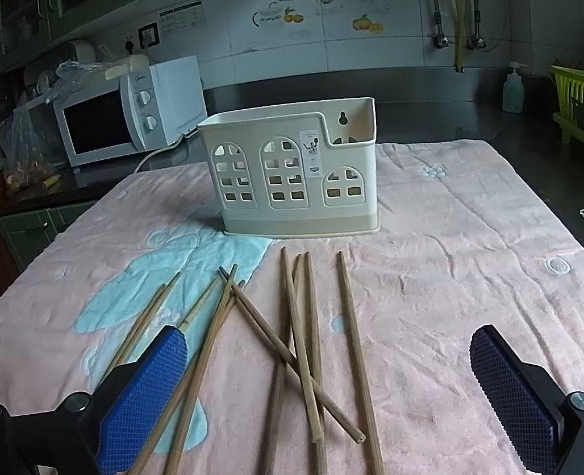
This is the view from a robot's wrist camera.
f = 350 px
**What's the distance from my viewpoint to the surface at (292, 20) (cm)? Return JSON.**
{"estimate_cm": 101.6}

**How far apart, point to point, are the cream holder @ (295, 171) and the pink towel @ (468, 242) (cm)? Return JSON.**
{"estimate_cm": 20.2}

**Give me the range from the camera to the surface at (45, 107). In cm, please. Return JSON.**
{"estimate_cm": 101.7}

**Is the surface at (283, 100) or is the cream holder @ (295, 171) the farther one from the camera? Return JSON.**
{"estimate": "surface at (283, 100)"}

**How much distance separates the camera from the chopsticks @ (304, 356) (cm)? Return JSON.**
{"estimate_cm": 24.1}

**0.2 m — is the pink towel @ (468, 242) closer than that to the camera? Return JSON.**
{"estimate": false}

